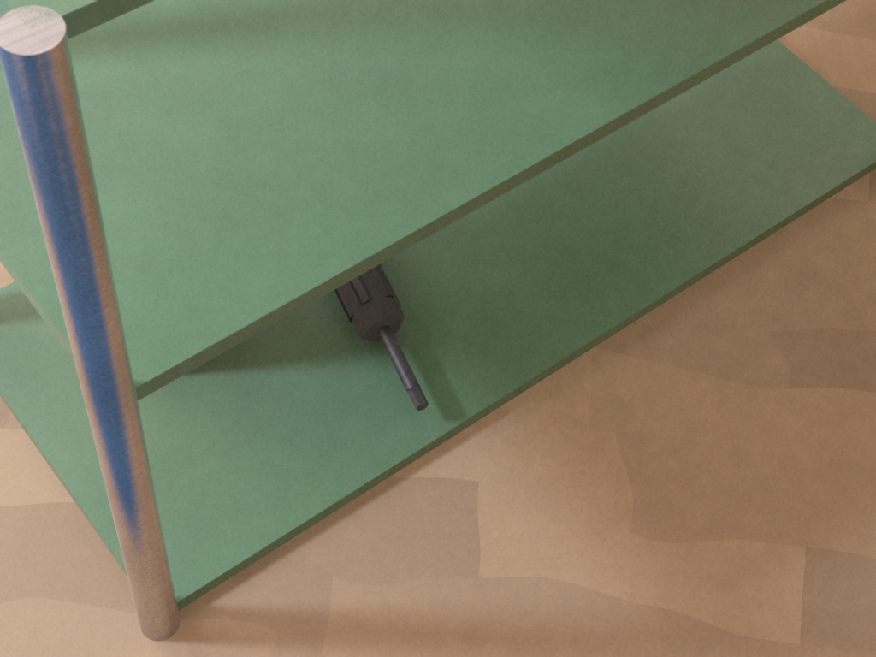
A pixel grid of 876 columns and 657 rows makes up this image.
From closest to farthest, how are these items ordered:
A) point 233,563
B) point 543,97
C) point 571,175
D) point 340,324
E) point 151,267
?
point 151,267
point 543,97
point 233,563
point 340,324
point 571,175

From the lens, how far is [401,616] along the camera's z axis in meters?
0.65

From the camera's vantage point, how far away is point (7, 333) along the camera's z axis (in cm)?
70.8

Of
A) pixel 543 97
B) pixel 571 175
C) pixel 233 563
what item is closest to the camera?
pixel 543 97

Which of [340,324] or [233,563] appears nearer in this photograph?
[233,563]

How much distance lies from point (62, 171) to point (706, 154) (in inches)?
18.55

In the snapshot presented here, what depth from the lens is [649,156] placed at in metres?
0.79

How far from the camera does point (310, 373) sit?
70.5 cm

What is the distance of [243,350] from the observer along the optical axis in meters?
0.71

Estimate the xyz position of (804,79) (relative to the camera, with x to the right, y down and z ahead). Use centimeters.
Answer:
(20.0, -13.5, 83.3)

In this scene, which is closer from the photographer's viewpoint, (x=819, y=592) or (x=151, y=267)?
(x=151, y=267)

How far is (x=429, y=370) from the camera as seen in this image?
710 millimetres

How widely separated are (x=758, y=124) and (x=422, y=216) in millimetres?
323

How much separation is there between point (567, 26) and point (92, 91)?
7.39 inches

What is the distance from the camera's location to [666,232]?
0.77m

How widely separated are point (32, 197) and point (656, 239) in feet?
1.10

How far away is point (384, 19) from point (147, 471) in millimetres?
205

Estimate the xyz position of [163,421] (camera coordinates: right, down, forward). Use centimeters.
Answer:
(-12.3, 4.2, 68.6)

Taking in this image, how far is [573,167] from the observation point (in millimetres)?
787

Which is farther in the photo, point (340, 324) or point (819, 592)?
point (340, 324)

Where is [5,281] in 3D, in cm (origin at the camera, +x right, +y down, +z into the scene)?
(-20.8, -2.2, 73.5)

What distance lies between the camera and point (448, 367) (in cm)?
71.2

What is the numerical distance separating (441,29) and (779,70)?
0.30 metres
